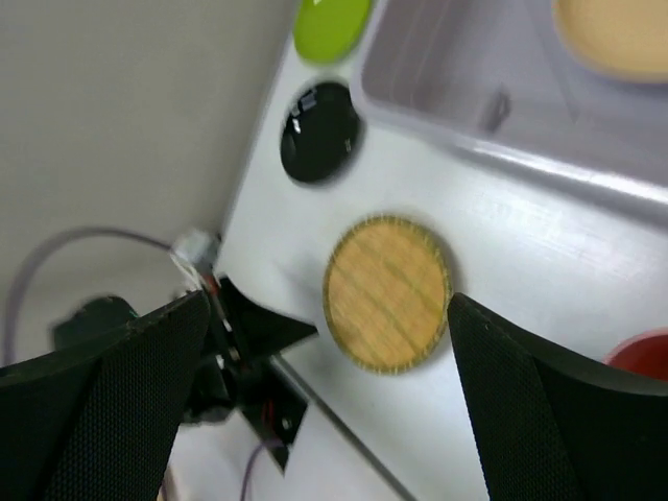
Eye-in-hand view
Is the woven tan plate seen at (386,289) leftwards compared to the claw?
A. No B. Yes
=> A
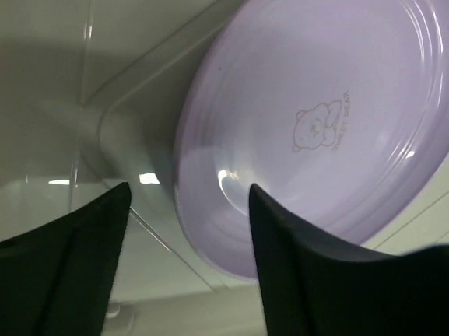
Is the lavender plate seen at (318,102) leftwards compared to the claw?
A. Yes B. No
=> B
